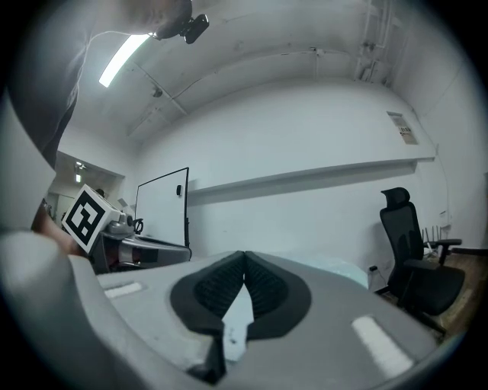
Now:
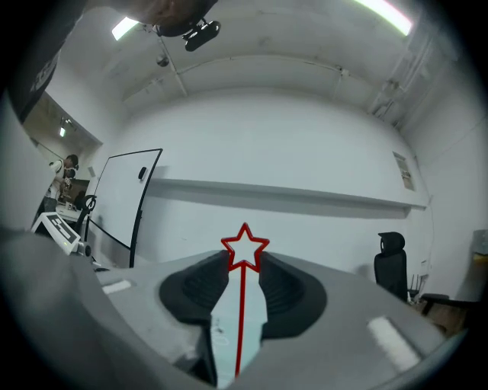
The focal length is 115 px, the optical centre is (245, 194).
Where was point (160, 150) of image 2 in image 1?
[187, 168]
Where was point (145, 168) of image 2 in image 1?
[180, 186]
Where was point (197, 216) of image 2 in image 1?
[230, 212]
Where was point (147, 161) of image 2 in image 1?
[179, 180]
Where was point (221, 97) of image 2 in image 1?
[219, 108]
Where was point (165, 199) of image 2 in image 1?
[201, 205]
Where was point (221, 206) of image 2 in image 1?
[247, 199]
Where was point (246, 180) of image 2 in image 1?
[262, 175]
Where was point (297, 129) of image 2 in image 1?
[292, 120]
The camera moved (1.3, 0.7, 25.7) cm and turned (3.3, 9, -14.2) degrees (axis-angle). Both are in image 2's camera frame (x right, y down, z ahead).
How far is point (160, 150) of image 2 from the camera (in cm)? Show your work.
Same point in image 1: (187, 168)
Lens distortion: too large to triangulate
Depth by eye ≈ 89.7 cm
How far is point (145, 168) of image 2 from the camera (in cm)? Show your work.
Same point in image 1: (180, 186)
Lens distortion: too large to triangulate
Depth by eye ≈ 80.8 cm
